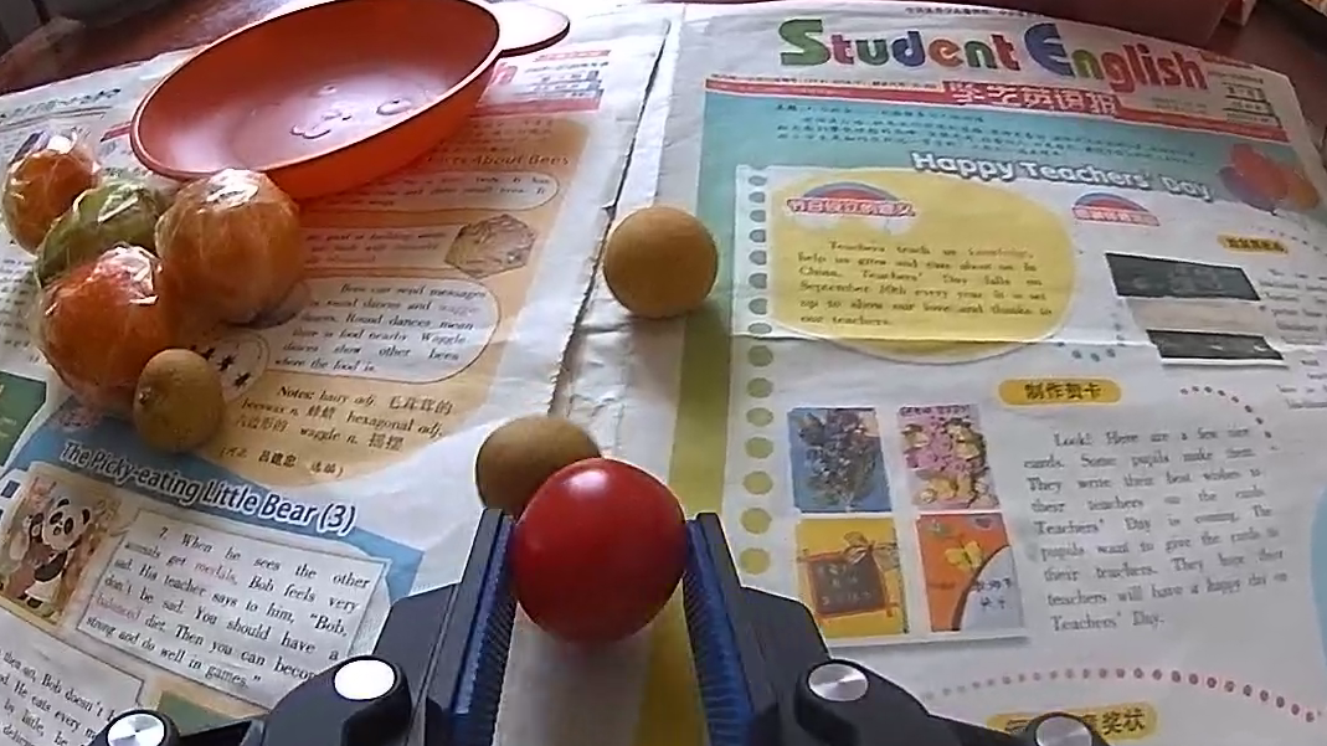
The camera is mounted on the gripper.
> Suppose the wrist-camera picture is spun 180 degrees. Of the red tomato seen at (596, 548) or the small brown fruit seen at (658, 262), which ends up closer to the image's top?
The red tomato.
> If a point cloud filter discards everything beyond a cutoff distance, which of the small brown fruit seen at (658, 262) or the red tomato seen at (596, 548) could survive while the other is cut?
The red tomato.
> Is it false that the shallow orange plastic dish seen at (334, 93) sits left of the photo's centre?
No.
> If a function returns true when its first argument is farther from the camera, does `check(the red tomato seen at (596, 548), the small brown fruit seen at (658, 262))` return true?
No.
